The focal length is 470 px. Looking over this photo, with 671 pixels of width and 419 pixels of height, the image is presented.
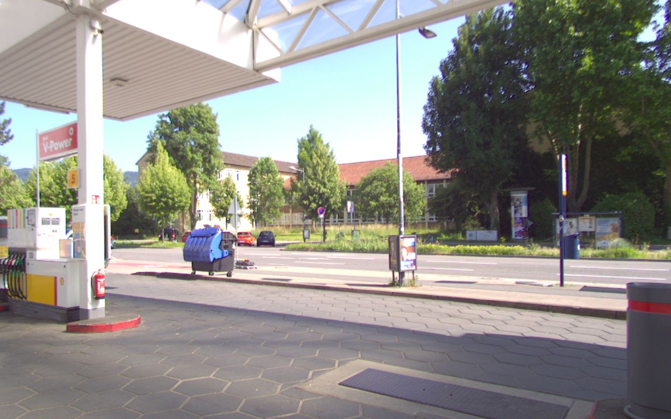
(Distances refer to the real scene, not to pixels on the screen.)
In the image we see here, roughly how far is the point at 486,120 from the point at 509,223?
38.8 ft

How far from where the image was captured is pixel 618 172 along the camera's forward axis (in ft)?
140

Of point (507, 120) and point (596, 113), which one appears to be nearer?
point (507, 120)

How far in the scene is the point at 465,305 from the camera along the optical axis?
8937 millimetres

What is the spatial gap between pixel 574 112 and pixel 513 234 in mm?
12348

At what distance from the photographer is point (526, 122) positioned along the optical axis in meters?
41.6

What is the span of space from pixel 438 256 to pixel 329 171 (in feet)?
55.3

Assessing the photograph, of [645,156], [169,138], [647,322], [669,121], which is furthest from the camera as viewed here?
[169,138]

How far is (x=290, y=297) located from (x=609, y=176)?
135 ft

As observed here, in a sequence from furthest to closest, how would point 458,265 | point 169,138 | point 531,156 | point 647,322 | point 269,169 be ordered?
1. point 269,169
2. point 169,138
3. point 531,156
4. point 458,265
5. point 647,322

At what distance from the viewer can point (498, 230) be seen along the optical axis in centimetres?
4224

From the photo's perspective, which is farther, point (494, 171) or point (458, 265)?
point (494, 171)

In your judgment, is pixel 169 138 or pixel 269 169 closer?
pixel 169 138

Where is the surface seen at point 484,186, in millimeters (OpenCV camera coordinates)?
(12366, -1845, 41131)

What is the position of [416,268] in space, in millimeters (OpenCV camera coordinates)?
(2099, 1505, 12619)

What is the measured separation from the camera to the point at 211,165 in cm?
6780

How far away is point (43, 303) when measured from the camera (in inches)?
301

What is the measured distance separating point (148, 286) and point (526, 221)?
111 feet

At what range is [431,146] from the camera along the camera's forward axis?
1673 inches

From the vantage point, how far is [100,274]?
715cm

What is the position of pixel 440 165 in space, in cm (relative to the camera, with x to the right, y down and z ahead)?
(856, -348, 4005)

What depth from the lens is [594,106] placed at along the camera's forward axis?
118ft

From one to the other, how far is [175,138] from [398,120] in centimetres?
5875
